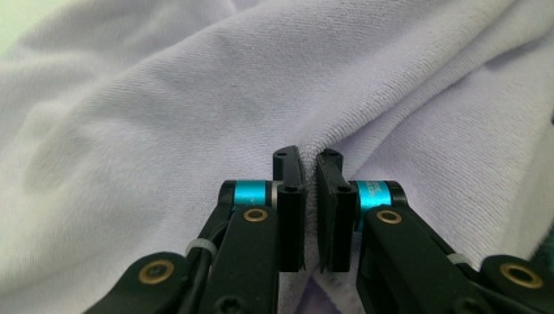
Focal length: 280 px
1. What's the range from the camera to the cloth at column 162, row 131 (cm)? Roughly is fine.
15 cm.
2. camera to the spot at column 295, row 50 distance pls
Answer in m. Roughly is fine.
0.13 m.
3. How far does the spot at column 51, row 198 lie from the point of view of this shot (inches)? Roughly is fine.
5 in.
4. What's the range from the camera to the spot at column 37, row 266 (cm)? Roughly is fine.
13 cm.
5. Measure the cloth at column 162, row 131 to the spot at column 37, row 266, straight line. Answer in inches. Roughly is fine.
3 in.
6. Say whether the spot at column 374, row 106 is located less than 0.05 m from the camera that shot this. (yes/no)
No.
